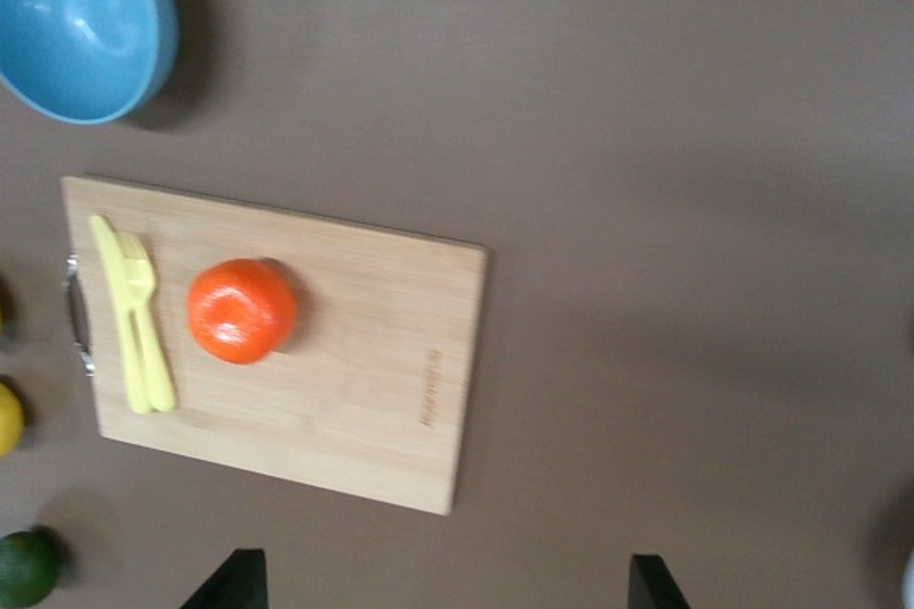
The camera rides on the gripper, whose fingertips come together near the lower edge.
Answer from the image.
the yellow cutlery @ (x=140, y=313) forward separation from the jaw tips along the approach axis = 13.4 in
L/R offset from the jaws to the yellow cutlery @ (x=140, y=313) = left by 10.7 in
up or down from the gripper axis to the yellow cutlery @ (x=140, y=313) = up
